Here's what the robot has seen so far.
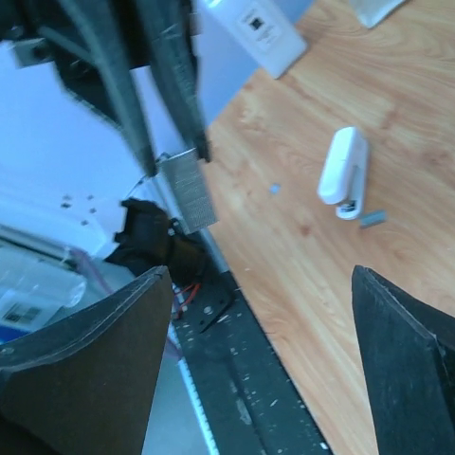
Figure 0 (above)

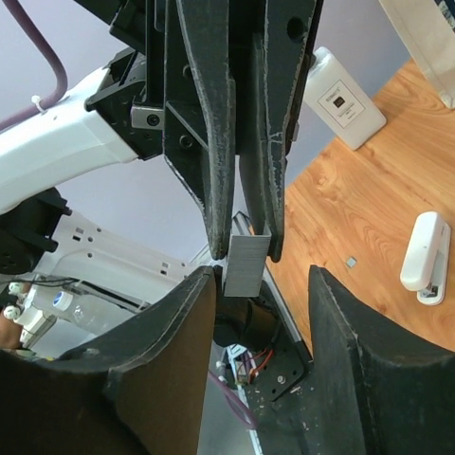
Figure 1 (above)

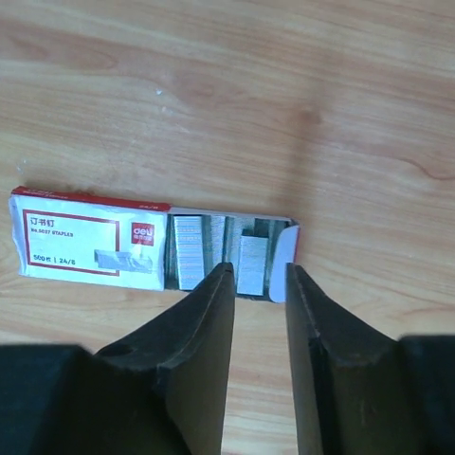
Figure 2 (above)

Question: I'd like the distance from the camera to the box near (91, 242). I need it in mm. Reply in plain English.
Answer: The box near (91, 242) sits about 177 millimeters away.

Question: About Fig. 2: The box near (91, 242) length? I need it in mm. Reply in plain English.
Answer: Around 122 millimeters, longest side.

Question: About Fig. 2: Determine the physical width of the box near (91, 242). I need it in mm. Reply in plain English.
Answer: I'd estimate 40 millimeters.

